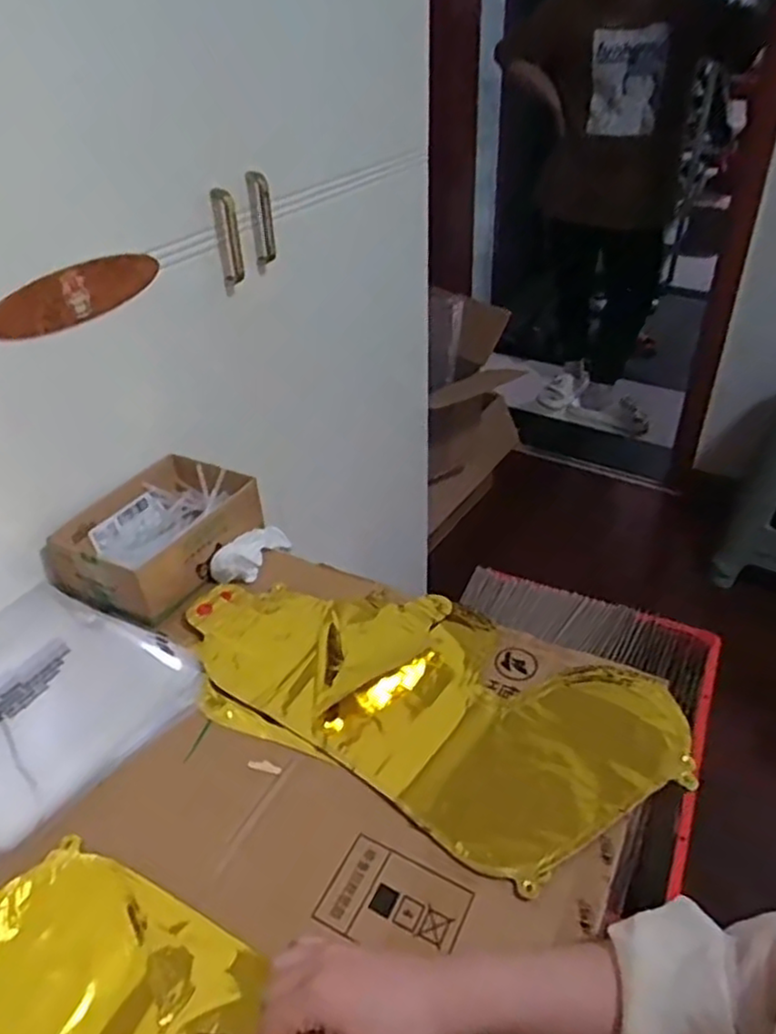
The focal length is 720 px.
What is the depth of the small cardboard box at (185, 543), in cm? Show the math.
Edges: (84, 603), (236, 471)
Real size ≈ 20.9 cm
Size in the image = √((236 − 84)² + (603 − 471)²) = 201 px
Depth = focal length × real size ÷ size in the image = 720 × 20.9 ÷ 201 = 74.9 cm
